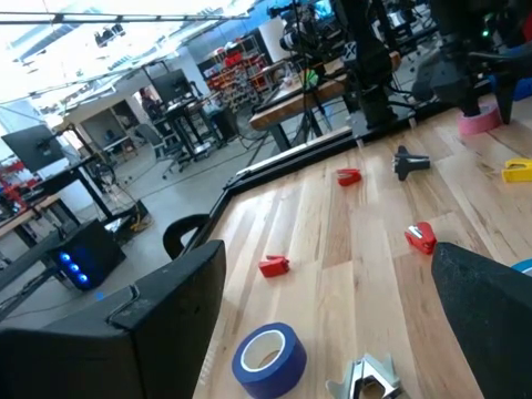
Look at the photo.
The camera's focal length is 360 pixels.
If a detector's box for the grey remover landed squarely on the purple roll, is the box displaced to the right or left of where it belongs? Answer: Left
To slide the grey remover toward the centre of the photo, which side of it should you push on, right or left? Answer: Right
